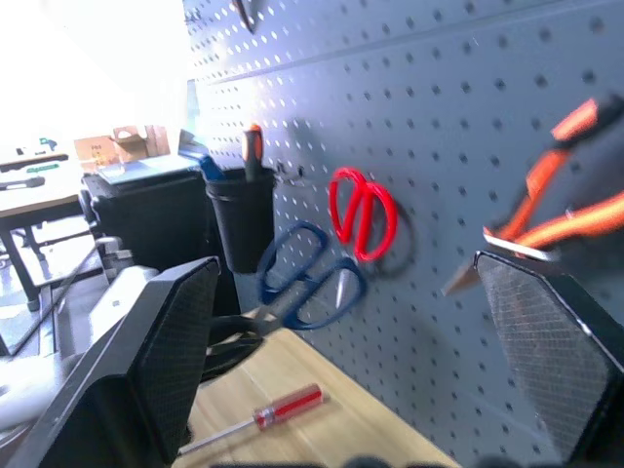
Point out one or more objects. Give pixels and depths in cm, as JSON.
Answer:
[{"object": "slim red-handled screwdriver", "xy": [262, 417], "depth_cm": 45.2}]

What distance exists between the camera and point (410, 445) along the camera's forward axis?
1.350 ft

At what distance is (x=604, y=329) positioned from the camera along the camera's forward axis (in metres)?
0.07

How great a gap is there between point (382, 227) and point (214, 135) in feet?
1.36

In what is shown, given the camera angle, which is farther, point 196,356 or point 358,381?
point 358,381

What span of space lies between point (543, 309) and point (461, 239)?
228 mm

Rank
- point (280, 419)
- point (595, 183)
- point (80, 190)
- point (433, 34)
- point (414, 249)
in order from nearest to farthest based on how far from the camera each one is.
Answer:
point (595, 183) < point (433, 34) < point (414, 249) < point (280, 419) < point (80, 190)

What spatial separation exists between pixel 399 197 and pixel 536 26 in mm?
157

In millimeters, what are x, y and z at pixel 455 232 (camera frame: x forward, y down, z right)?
(295, -2, 114)

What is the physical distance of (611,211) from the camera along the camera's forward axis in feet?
0.63

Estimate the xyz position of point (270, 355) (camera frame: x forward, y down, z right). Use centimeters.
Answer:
(58.6, 18.4, -5.7)

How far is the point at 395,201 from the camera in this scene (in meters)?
0.34

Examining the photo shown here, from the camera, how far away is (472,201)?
0.28 meters

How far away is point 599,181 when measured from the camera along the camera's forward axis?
208mm

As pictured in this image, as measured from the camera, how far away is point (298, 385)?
0.52 meters

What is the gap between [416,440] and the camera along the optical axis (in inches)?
16.32

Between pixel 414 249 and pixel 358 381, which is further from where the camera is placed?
pixel 358 381
